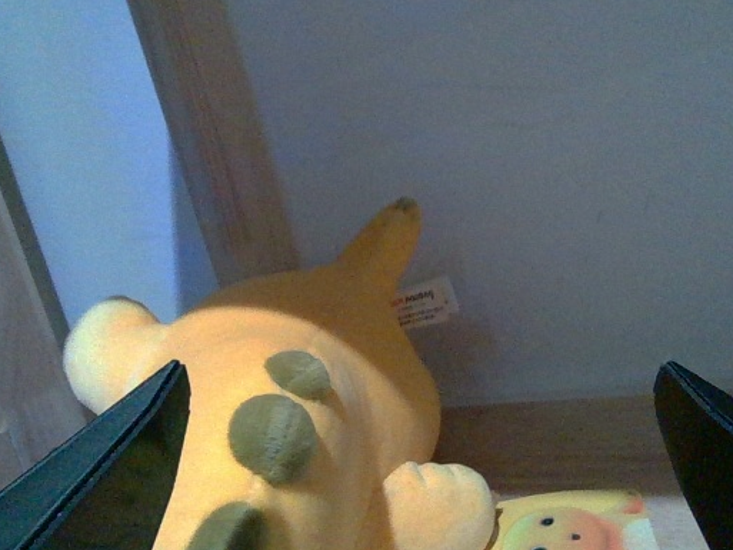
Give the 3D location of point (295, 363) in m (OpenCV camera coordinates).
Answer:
(-0.023, 0.029, 0.188)

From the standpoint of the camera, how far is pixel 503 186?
1.203 ft

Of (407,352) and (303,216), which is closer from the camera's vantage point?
(407,352)

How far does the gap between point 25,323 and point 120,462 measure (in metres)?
0.537

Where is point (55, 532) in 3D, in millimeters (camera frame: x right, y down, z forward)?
(-35, 29, 65)

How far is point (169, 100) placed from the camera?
36.2cm

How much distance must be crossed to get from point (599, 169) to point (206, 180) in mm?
252

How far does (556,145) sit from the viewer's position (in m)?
0.349

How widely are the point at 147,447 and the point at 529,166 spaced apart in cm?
31.9

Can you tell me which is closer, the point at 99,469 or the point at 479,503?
the point at 99,469

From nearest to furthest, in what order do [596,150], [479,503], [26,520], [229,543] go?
[26,520] → [229,543] → [479,503] → [596,150]

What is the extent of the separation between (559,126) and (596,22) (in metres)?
0.062

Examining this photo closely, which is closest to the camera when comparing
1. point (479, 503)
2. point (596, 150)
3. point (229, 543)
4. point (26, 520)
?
point (26, 520)

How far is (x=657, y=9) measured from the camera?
0.307 meters

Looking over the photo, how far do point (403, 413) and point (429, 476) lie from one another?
0.098 ft

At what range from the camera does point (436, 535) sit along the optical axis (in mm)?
229

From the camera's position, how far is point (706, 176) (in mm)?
324

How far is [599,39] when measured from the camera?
1.059ft

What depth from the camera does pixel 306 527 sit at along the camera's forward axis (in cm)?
15.7

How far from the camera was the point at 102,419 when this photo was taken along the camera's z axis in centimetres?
8.5

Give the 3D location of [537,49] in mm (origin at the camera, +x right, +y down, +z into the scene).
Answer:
(103, -136, 336)

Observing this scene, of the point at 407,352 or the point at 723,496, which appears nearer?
the point at 723,496

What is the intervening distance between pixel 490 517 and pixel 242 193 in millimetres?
262
